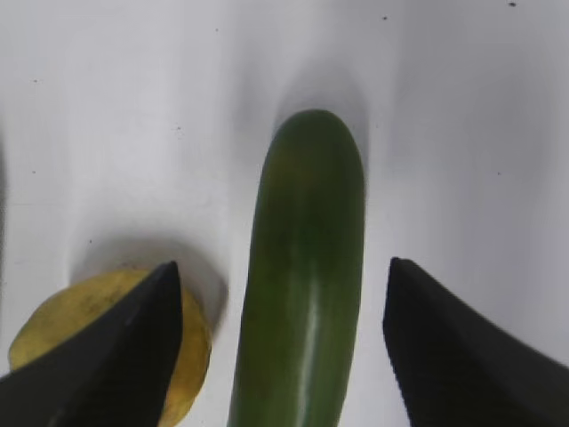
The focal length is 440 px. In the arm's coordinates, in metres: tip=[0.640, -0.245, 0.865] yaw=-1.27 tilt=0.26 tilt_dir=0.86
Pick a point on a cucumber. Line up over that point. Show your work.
Cucumber: at (300, 306)
Where the gripper would land: (291, 257)
Error right in the image ~ 0.003 m
Error up in the image ~ -0.017 m
Image right, in the arm's axes = (cos(yaw), sin(yaw)) = (cos(-1.27), sin(-1.27)) = (0.296, -0.955)
Image up, in the arm's axes = (-sin(yaw), cos(yaw)) = (0.955, 0.296)
Move = error right * image right + error up * image up = 0.003 * (0.296, -0.955) + (-0.017) * (0.955, 0.296) = (-0.015, -0.008) m
Goal = tip + move = (0.640, -0.245) + (-0.015, -0.008) = (0.625, -0.253) m
Length of the move = sqrt((-0.015)**2 + (-0.008)**2) = 0.017 m
Lined up to begin with (within 0.02 m)? 0.017 < 0.02, so yes
